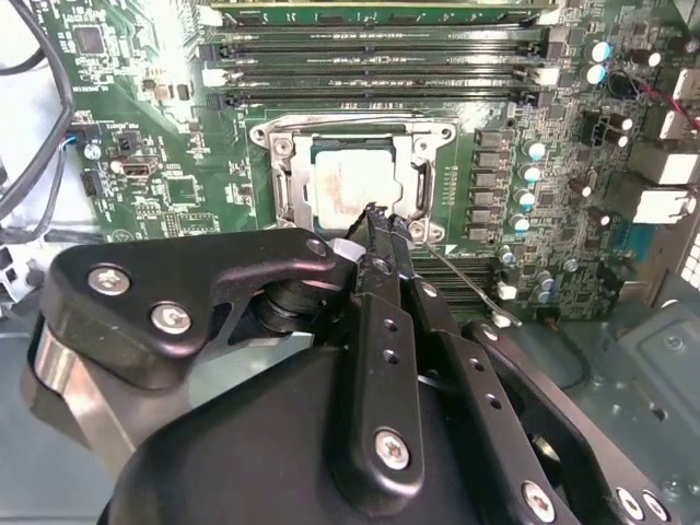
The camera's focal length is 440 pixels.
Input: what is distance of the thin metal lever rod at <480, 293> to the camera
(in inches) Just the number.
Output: 10.0
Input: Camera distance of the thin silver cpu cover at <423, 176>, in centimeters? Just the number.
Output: 22.4
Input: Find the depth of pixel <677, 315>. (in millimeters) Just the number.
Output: 207
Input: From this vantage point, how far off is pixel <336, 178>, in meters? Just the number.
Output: 0.221
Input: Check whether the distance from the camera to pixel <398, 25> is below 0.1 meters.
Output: no
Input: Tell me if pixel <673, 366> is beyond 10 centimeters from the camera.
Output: yes
